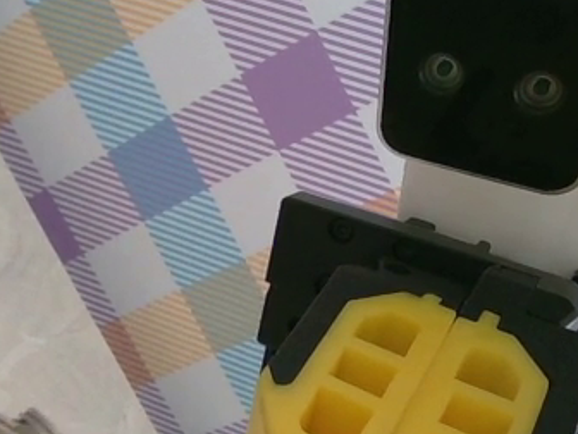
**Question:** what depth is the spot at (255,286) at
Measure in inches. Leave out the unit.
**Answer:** 29.8

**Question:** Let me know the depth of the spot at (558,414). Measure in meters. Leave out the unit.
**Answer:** 0.116

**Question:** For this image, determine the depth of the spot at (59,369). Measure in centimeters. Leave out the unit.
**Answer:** 62.3

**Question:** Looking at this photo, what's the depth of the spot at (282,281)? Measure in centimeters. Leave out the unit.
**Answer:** 17.0

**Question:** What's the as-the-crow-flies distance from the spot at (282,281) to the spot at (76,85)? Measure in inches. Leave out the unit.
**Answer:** 25.2

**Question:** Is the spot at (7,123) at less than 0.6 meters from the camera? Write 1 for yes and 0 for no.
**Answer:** 0

